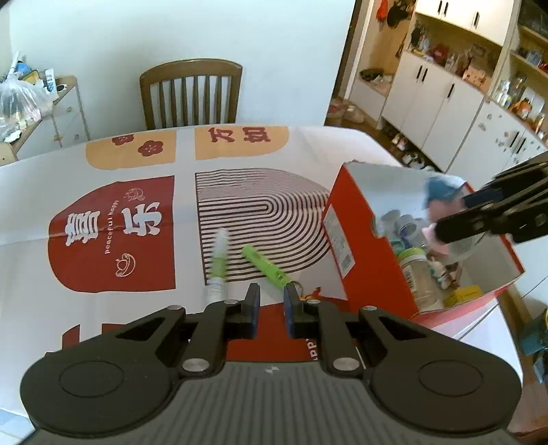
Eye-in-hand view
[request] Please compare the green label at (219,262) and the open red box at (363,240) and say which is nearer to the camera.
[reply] The open red box
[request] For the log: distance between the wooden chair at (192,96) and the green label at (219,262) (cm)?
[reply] 101.4 cm
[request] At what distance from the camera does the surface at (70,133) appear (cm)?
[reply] 76.1 cm
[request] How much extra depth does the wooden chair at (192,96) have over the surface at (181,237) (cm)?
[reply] 69.9 cm
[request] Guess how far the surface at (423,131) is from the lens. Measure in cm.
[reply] 191.5 cm
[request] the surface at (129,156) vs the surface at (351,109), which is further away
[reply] The surface at (351,109)
